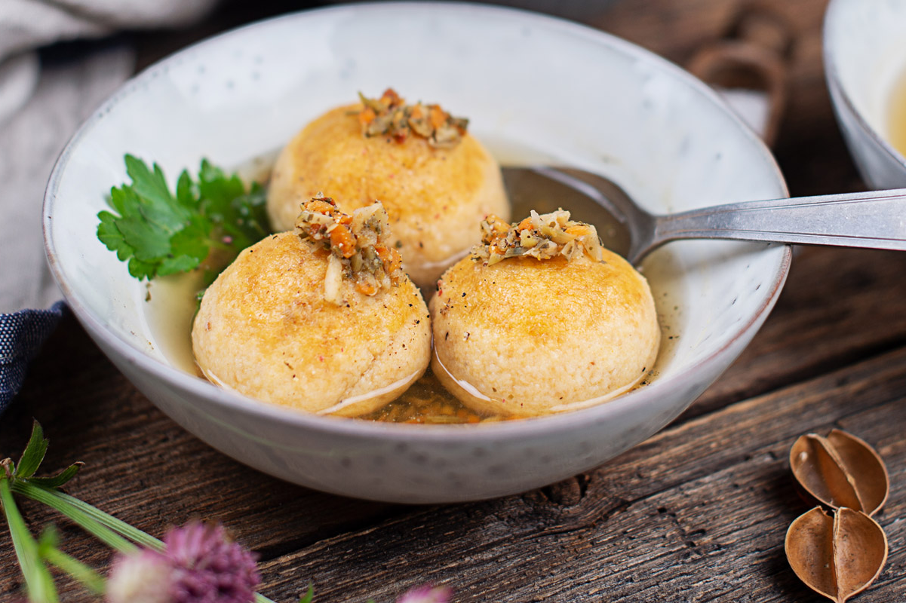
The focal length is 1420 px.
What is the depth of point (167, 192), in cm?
34.1
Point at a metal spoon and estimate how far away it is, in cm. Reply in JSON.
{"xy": [836, 218], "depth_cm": 30.5}
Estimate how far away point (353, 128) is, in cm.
34.8
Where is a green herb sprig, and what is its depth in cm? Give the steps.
Position in the image: (181, 218)
Edges: (99, 227), (265, 209)
Size in the image = √((265 − 99)² + (227 − 209)²) = 167 px
Real size ≈ 4.0 cm
Depth = focal length × real size ÷ size in the image = 1420 × 4.0 ÷ 167 = 34.0 cm
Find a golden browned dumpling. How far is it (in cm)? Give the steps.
Position in the image: (394, 176)
Edges: (287, 148), (507, 208)
Size in the image = √((507 − 287)² + (208 − 148)²) = 228 px
Real size ≈ 5.5 cm
Depth = focal length × real size ÷ size in the image = 1420 × 5.5 ÷ 228 = 34.3 cm
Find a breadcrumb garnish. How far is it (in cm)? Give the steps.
Position in the image: (538, 239)
Edges: (471, 249), (597, 237)
Size in the image = √((597 − 471)² + (249 − 237)²) = 127 px
Real size ≈ 2.8 cm
Depth = focal length × real size ÷ size in the image = 1420 × 2.8 ÷ 127 = 31.3 cm
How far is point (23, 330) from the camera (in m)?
0.315
